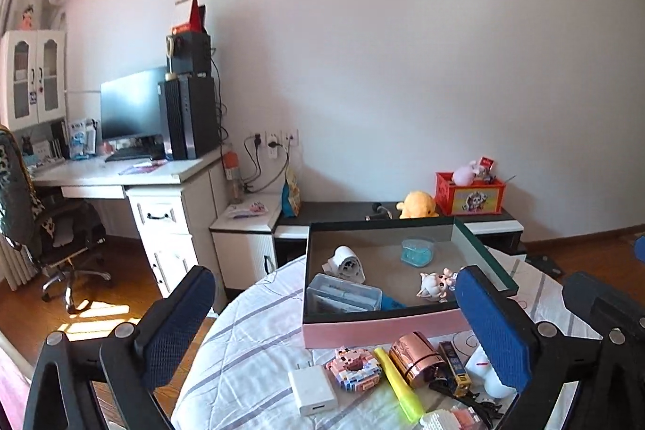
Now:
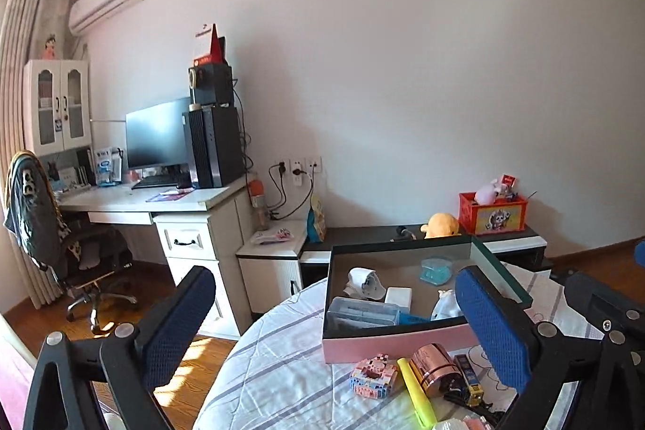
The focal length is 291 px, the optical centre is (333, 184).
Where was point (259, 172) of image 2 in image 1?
[234, 144]
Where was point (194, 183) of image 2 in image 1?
[168, 155]
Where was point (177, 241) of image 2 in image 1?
[150, 215]
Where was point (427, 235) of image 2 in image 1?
[403, 214]
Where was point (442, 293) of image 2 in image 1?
[424, 277]
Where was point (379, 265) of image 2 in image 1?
[358, 244]
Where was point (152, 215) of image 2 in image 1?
[125, 189]
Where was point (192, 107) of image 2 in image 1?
[168, 76]
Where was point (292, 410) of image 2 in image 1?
[274, 401]
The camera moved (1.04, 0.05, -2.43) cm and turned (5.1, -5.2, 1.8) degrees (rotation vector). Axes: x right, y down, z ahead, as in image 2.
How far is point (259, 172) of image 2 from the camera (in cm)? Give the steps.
Match in image 1: (234, 144)
Lens distortion: small
With the camera's turn undone = (234, 144) rotated by (-5.1, 5.2, -1.8) degrees = (263, 173)
Shift in x = 263 - 259 = 4 px, too small to triangulate
Depth by eye ≈ 156.9 cm
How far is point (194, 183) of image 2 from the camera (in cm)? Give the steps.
Match in image 1: (168, 155)
Lens distortion: too large to triangulate
Depth by eye ≈ 126.4 cm
